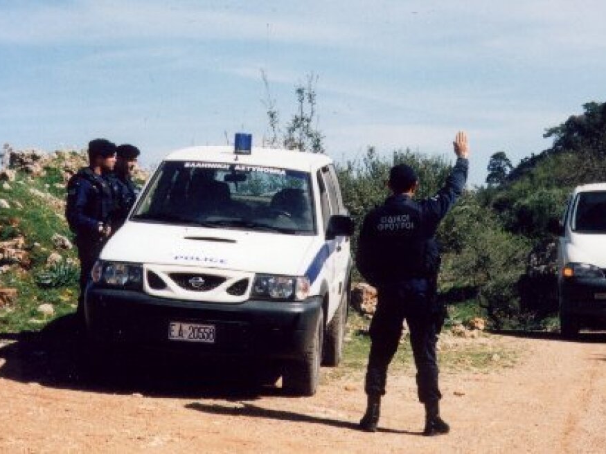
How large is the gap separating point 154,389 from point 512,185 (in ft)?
198

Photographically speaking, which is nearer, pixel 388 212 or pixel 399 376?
pixel 388 212

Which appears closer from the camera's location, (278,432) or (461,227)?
(278,432)

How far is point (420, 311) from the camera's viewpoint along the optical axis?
7.68 metres

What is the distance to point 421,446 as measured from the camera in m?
7.35

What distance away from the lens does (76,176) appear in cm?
1030

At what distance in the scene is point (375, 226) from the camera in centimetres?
774

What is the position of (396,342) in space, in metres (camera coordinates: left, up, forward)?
(-0.65, -0.80, 7.83)

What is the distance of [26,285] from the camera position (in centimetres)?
1363

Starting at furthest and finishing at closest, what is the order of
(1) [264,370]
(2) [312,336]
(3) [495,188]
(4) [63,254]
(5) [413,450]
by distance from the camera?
1. (3) [495,188]
2. (4) [63,254]
3. (1) [264,370]
4. (2) [312,336]
5. (5) [413,450]

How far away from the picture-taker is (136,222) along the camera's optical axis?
31.5 feet

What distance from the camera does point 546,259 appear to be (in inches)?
953

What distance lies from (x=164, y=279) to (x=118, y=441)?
225 centimetres

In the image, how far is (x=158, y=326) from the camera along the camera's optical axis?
28.0 ft

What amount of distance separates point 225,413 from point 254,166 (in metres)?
2.71

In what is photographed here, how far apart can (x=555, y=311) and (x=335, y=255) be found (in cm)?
1248

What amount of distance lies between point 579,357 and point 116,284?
6.40 metres

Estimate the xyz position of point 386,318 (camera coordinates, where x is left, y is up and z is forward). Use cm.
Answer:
(-57, -63, 778)

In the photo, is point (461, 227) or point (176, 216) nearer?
point (176, 216)

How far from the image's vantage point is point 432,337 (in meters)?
7.76

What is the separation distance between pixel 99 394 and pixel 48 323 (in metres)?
3.88

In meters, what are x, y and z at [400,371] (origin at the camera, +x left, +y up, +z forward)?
(-0.96, -1.43, 11.18)

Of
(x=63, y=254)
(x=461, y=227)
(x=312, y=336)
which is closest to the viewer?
(x=312, y=336)
